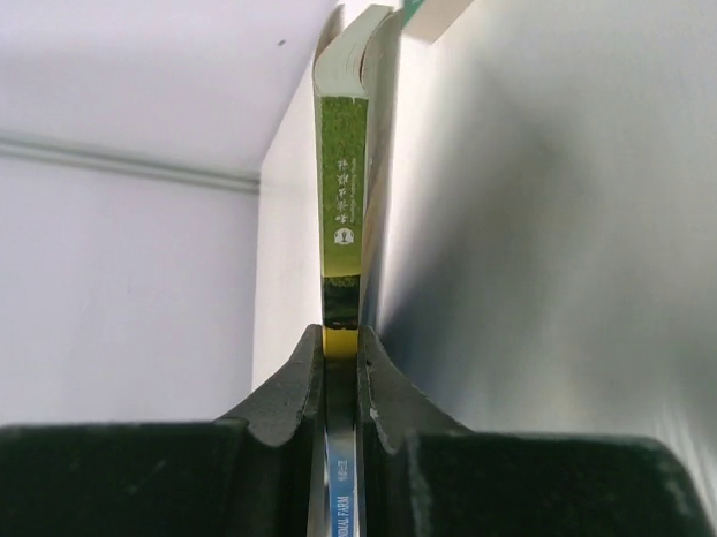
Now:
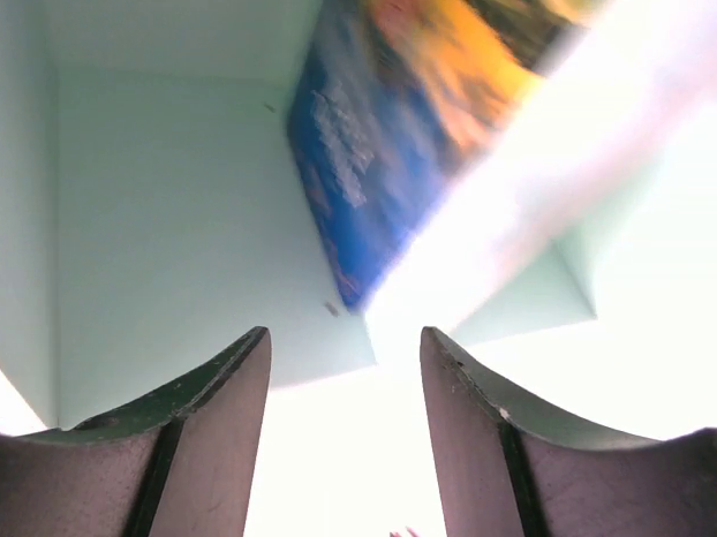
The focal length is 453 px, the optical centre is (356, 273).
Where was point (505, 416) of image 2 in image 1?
on the gripper
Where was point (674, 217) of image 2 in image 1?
out of view
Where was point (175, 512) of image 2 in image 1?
on the gripper
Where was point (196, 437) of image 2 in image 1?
on the gripper
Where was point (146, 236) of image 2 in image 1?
out of view
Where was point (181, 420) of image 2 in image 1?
on the gripper
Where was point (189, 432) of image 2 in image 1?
on the gripper
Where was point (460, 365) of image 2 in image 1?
on the gripper
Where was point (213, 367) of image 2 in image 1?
on the gripper
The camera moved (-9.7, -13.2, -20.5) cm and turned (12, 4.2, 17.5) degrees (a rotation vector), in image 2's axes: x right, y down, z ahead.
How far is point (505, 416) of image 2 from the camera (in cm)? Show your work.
Match in image 1: it moves with the camera, so can't triangulate
Depth by eye ≈ 7.8 cm
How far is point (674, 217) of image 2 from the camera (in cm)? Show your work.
Match in image 1: out of view, so can't triangulate
Depth by eye ≈ 26.2 cm
